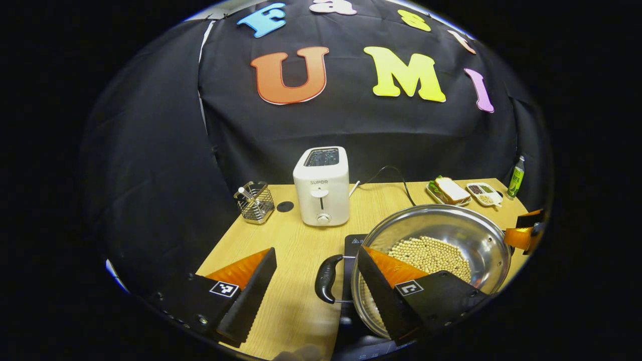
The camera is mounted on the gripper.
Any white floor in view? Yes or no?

no

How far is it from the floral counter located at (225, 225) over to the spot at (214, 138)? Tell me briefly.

The camera can't see the floral counter from here.

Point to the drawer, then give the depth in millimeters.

I don't see the drawer anywhere in the frame.

